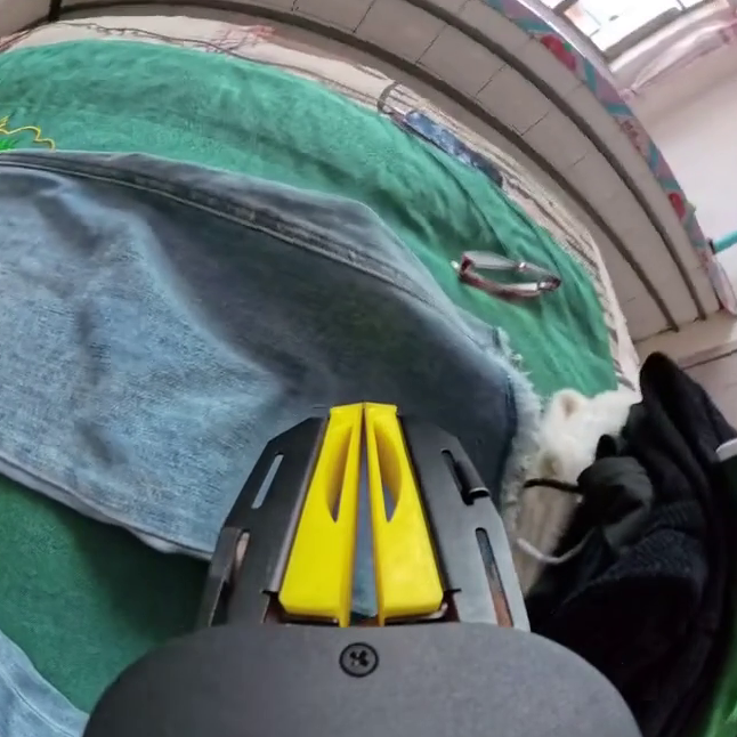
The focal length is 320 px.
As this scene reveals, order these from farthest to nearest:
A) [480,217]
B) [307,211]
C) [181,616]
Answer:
[480,217] > [307,211] > [181,616]

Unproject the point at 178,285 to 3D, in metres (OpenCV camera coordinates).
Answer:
(-0.111, -0.052, 0.169)

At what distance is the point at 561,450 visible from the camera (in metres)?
0.222

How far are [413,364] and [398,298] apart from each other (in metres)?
0.043

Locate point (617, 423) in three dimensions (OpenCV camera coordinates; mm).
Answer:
(224, 42, 233)

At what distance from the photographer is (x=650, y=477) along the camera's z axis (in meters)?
0.153

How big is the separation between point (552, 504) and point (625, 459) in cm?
6.5

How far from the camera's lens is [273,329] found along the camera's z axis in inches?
7.38

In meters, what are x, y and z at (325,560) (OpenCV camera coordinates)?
(-0.010, 0.042, 0.062)

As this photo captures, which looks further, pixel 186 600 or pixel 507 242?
pixel 507 242

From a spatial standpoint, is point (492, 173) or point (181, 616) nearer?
point (181, 616)

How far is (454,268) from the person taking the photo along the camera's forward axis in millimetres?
317

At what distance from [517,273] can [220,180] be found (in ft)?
1.041

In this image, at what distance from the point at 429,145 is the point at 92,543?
51.0 cm

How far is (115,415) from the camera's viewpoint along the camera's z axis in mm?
130

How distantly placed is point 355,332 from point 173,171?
0.543ft

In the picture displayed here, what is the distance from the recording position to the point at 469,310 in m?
0.297

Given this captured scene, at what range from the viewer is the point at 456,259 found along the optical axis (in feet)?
1.066

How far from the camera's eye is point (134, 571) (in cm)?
11.7

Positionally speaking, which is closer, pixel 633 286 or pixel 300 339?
pixel 300 339

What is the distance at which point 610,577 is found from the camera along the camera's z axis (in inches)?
4.18

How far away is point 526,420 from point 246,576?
21.2cm

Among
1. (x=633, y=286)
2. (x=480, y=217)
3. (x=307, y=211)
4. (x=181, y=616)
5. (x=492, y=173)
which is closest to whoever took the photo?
(x=181, y=616)
